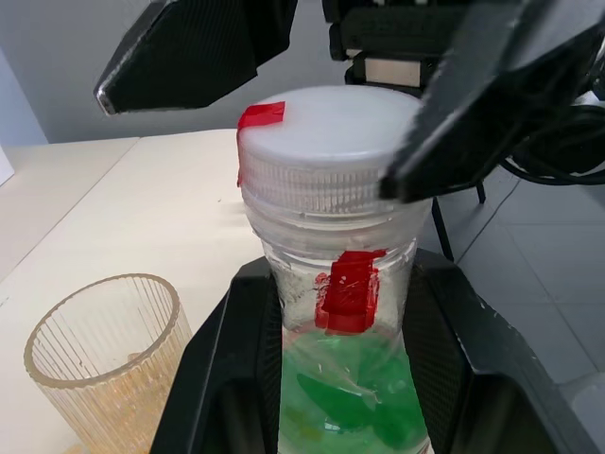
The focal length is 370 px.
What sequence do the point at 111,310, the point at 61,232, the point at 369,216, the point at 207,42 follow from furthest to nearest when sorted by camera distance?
the point at 61,232, the point at 111,310, the point at 207,42, the point at 369,216

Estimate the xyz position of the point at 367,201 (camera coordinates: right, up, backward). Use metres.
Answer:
(0.010, 0.004, -0.058)

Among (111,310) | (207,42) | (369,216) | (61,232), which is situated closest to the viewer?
(369,216)

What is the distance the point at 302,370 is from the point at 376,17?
0.331 ft

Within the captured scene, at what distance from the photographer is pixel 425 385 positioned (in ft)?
0.232

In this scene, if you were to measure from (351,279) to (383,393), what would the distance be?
0.045 meters

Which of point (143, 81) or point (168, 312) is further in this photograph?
point (168, 312)

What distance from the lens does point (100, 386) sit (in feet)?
0.501

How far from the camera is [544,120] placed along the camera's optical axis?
0.067m

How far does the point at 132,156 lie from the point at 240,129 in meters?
0.583

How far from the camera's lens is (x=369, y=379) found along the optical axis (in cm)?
9.0

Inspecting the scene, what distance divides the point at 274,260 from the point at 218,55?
0.169 ft

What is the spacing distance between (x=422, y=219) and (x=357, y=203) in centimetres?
1.8

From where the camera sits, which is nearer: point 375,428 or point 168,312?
point 375,428

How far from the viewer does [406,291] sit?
7.7 cm

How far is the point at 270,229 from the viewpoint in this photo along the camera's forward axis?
6.6 cm

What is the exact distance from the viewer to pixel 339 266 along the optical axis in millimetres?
65

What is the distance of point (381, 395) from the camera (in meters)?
0.095

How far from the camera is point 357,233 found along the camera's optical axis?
61 mm

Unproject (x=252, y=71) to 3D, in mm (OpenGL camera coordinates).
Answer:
(-14, 42, -102)

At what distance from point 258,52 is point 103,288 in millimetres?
161

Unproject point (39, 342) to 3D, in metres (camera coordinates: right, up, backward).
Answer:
(-0.126, -0.056, -0.174)

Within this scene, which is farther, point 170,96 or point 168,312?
point 168,312
